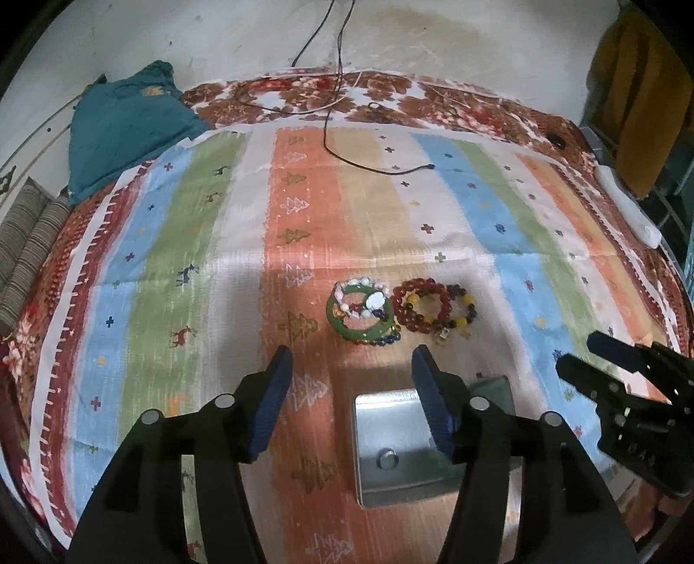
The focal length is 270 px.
> How far away from the viewer does the surface at x=273, y=470 sit? (Unit: millimeters) Just the number.
191
> Depth order question: does the surface at x=524, y=154 come after the surface at x=404, y=375 going away from the camera?
yep
> depth of the surface at x=154, y=373
(Unit: millimeters) Just the number.
227
> I'm trying to figure out if the surface at x=143, y=333 or the surface at x=462, y=189 is closer to the camera. Which?
surface at x=143, y=333
